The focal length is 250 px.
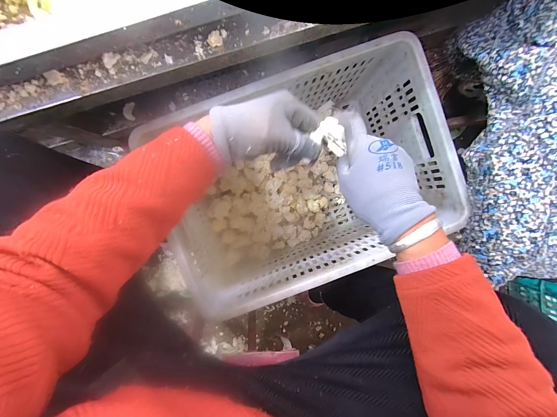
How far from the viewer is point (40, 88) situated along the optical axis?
0.951 ft

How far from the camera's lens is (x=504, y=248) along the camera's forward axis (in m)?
0.35

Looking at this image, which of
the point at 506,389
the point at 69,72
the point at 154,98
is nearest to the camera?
the point at 506,389

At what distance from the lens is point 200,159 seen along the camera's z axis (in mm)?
247

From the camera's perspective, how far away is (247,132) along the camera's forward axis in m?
0.25

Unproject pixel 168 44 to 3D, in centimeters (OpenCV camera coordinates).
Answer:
(-12.8, -19.1, 29.5)

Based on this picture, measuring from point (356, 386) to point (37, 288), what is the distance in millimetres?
328

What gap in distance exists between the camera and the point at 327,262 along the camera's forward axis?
0.49 m

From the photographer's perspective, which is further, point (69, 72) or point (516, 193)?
point (516, 193)

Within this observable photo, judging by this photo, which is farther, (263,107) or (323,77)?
(323,77)

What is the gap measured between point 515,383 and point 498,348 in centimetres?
2.5

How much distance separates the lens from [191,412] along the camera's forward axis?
171mm

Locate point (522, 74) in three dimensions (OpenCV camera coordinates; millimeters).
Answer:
(329, -181, 341)

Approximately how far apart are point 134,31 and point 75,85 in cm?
11.5

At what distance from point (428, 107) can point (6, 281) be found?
1.876 feet

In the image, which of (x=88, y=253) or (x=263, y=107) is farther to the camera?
(x=263, y=107)

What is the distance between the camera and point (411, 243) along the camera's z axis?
0.765 ft

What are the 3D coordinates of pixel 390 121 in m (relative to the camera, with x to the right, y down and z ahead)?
(0.249, -0.194, 0.565)

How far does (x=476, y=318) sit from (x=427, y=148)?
0.37 m

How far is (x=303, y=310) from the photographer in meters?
0.72

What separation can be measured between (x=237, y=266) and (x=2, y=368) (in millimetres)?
538

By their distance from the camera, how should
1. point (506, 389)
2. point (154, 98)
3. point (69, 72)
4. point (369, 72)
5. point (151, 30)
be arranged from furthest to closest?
1. point (369, 72)
2. point (154, 98)
3. point (69, 72)
4. point (151, 30)
5. point (506, 389)

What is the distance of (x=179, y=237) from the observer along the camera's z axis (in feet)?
1.44
